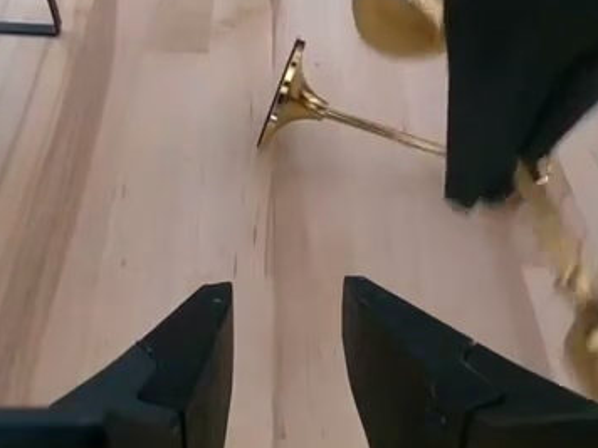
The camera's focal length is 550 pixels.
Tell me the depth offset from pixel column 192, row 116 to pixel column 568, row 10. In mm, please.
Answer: -187 mm.
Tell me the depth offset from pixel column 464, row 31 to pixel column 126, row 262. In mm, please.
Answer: 114 mm.
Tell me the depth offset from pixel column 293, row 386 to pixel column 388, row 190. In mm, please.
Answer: 71 mm.
